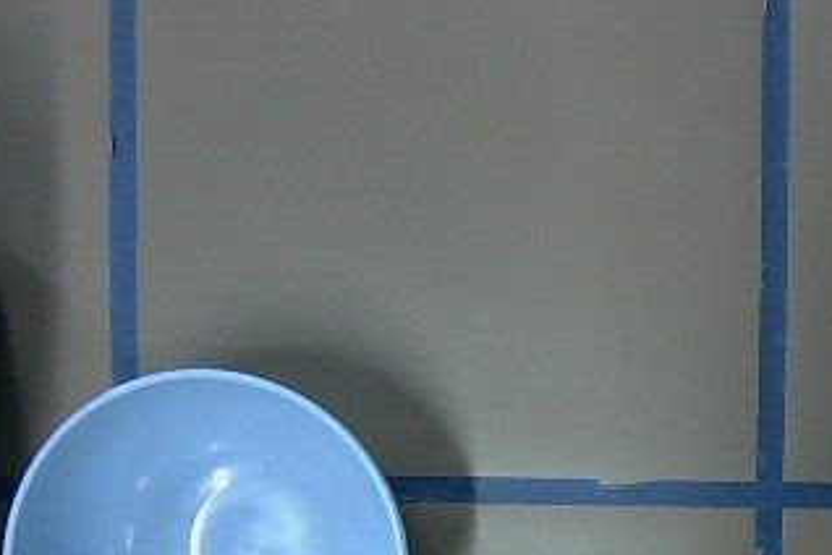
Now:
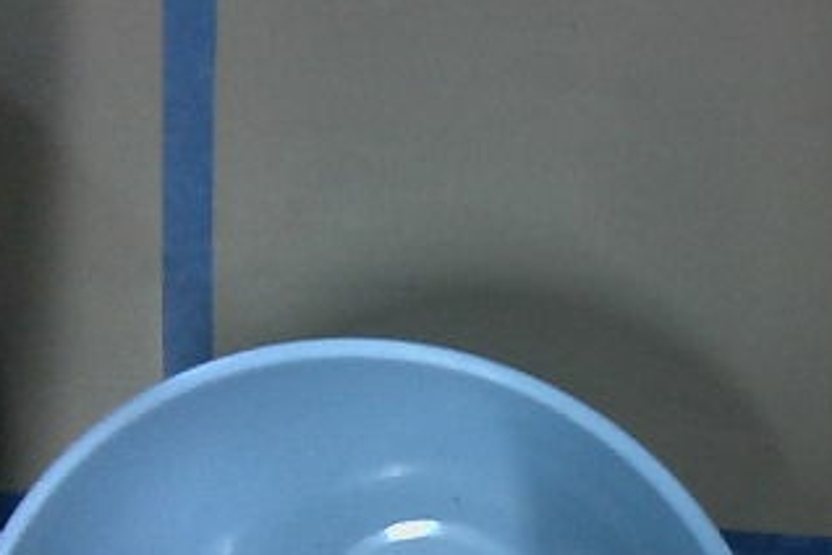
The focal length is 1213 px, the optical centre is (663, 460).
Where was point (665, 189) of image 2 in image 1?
[362, 298]
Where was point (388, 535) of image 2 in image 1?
[233, 473]
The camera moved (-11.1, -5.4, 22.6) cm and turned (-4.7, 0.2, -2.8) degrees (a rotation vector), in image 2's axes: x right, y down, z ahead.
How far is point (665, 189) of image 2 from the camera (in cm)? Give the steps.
In image 1: (362, 298)
Lens distortion: small
Without the rotation = (362, 298) rotated by (4.7, -0.2, 2.8) degrees = (364, 180)
Disparity in x = 364 - 665 = -301 px
Pixels from centre = 364 - 663 = -299 px
Depth = (focal length * move right - pixels from centre * move ahead) / disparity = (1213 * (-11.1) - (-299) * 22.6) / (-301) = (-13464.3 - (-6757.4)) / (-301) = -6706.9 / (-301) = 22.3 cm
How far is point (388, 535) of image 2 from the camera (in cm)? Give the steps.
In image 1: (233, 473)
Lens distortion: small
Without the rotation = (233, 473) rotated by (4.7, -0.2, 2.8) degrees = (229, 352)
Disparity in y = 352 - 535 = -183 px
Pixels from centre = 352 - 460 = -108 px
Depth = (focal length * move down - pixels from centre * move ahead) / disparity = (1213 * (-5.4) - (-108) * 22.6) / (-183) = (-6550.2 - (-2440.8)) / (-183) = -4109.4 / (-183) = 22.5 cm
